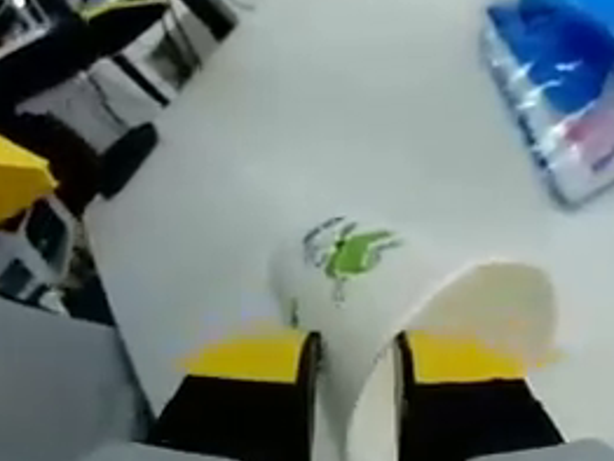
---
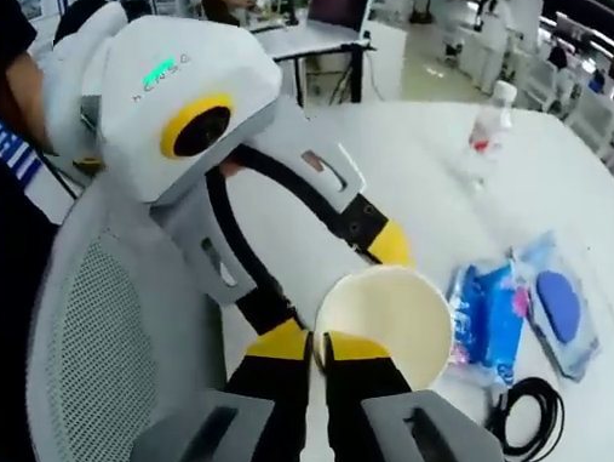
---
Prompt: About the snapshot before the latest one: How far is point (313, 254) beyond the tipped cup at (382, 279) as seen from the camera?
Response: 33 millimetres behind.

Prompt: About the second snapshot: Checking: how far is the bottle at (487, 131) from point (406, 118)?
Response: About 237 millimetres, straight-line.

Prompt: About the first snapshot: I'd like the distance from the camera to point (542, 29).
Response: The camera is 203 millimetres from point (542, 29).

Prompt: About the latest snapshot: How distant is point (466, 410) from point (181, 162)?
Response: About 298 millimetres, straight-line.

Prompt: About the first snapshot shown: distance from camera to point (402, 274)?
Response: I'd estimate 121 millimetres.

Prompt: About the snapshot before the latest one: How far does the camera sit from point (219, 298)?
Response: Roughly 282 millimetres from the viewpoint.

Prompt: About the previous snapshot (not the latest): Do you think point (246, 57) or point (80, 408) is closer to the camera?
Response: Closer: point (80, 408)

